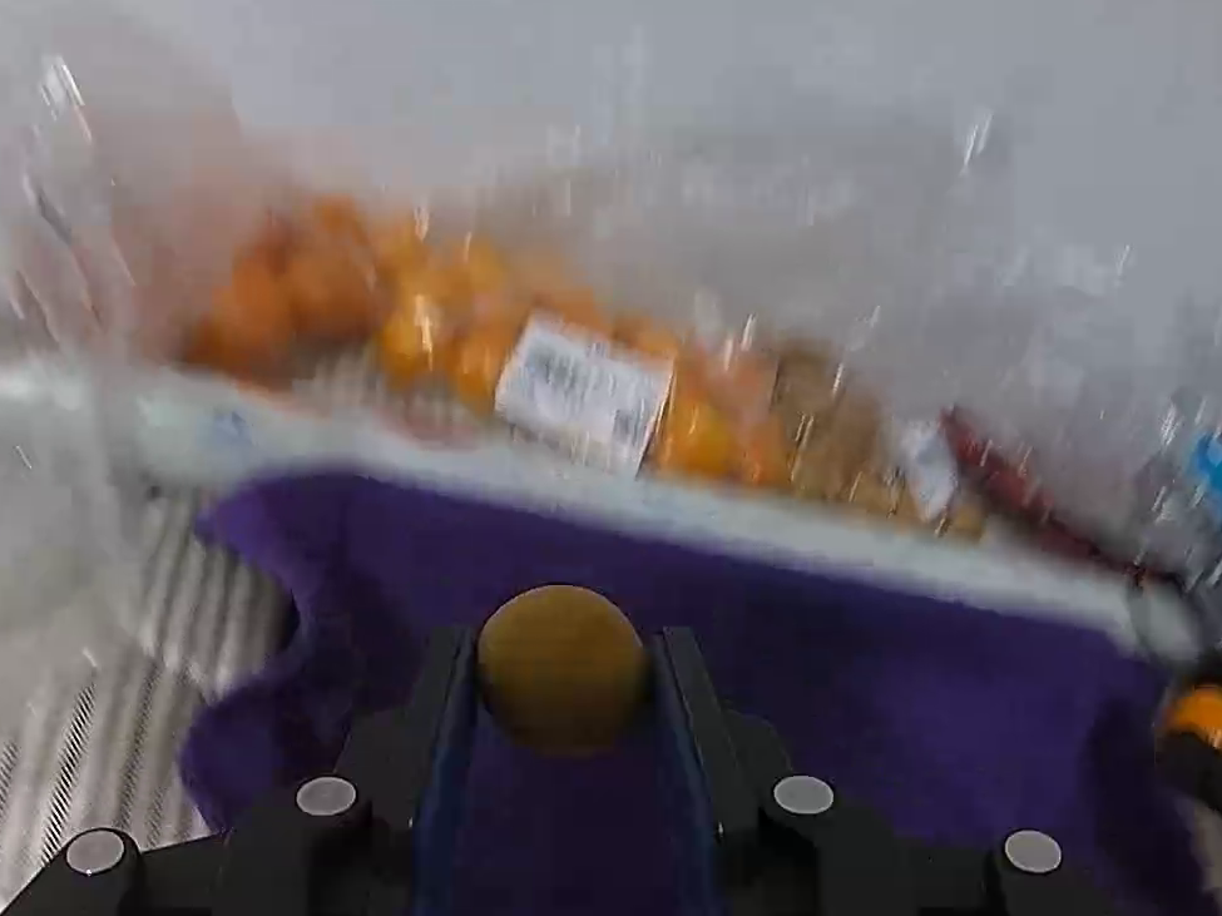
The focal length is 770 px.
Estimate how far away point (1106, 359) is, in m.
0.351
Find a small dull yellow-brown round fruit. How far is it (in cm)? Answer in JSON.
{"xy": [560, 663], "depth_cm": 11.0}
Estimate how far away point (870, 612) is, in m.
0.241
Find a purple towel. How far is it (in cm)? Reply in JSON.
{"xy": [825, 711], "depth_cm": 23.1}
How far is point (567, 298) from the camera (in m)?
0.297
